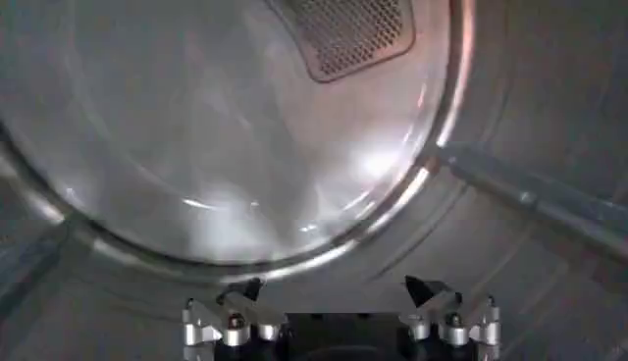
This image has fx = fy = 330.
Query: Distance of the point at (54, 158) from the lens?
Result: About 0.436 m.
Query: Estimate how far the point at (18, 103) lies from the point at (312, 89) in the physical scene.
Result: About 0.379 m.
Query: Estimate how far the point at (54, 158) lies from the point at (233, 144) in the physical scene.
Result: About 0.237 m.
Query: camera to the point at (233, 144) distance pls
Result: About 0.499 m.
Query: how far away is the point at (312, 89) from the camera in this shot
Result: About 0.485 m.
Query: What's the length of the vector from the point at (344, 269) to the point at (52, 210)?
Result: About 0.426 m.
